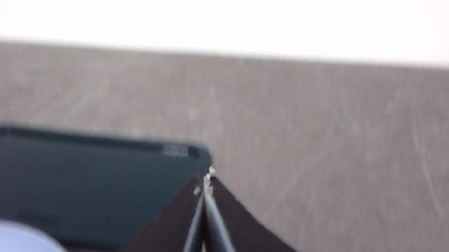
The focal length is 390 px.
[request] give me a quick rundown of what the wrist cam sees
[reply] The view is blurry, with a grey surface filling most of it and a bright white band along the top. A dark, flat, round-cornered object is on the left, with a pale rounded shape at the lower left corner. Dark gripper parts poke in at the bottom centre.
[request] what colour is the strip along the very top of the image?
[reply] bright white
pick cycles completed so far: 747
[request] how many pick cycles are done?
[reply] 747 pick cycles
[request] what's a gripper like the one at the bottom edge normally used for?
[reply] It's used to grasp and hold objects so they can be picked up or moved.
[request] How far across, left or right, is the black tray @ (67, 180) from the jaws in centimetres? Roughly is fine. Answer in a sentence.
[reply] The lateral move that lines the hand up with the black tray @ (67, 180) is 13 centimetres to the left.
